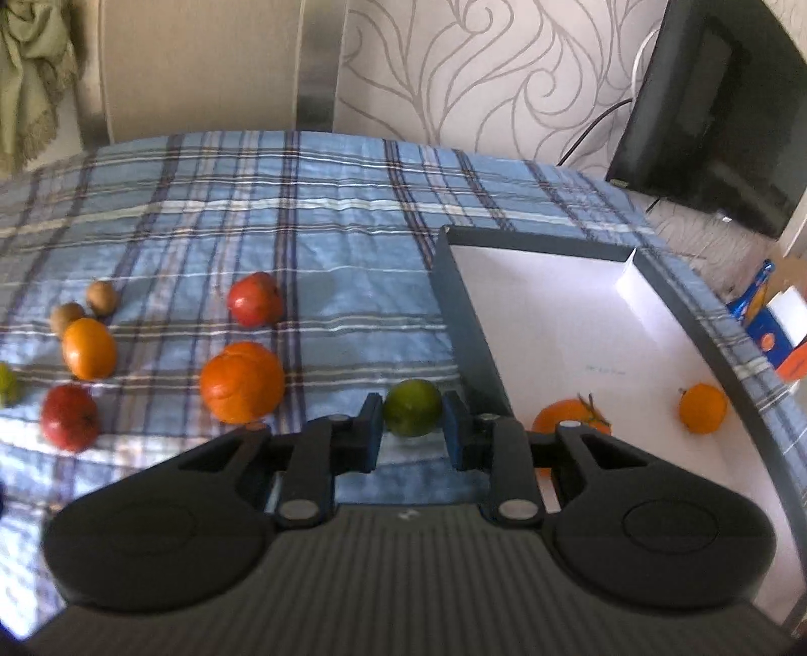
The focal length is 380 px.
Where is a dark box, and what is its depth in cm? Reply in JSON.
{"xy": [464, 322], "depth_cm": 18.9}
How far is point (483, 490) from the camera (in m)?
0.151
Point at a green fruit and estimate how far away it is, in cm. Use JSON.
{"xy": [414, 407], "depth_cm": 14.2}
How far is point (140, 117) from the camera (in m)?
0.364
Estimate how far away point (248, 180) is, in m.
0.312
